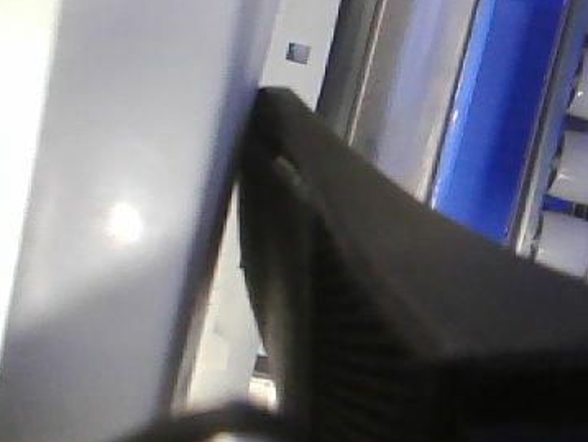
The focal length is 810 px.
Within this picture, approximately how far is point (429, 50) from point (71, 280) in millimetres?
215

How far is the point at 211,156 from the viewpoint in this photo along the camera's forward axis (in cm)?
9.2

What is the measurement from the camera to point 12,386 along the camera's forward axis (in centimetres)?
8.9

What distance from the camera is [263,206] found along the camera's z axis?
0.361 feet

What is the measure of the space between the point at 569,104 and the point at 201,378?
17.8 centimetres

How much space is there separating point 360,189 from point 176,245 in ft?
0.071

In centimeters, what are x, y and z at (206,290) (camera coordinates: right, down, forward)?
(-1.1, 0.8, 9.8)

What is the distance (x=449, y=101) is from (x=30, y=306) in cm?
21.9

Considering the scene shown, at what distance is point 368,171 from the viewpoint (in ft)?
0.321

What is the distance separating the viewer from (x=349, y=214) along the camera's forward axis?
86 mm

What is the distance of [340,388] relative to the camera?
8.0 centimetres

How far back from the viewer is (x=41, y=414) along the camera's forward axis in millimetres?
91

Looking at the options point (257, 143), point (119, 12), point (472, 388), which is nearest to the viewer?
point (472, 388)

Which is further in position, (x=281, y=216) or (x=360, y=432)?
(x=281, y=216)

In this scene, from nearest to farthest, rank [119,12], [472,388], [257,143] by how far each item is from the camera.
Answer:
[472,388], [119,12], [257,143]

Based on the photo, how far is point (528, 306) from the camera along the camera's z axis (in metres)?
0.065

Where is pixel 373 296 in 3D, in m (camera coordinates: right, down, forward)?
(0.007, 0.006, 0.069)

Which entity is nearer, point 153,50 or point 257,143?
point 153,50

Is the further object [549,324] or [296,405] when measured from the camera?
[296,405]

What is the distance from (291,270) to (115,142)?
0.026 metres

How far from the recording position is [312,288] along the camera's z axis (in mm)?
88

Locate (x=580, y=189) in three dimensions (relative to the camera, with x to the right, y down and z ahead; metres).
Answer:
(0.116, -0.013, 0.328)

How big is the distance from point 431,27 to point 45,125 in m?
0.214
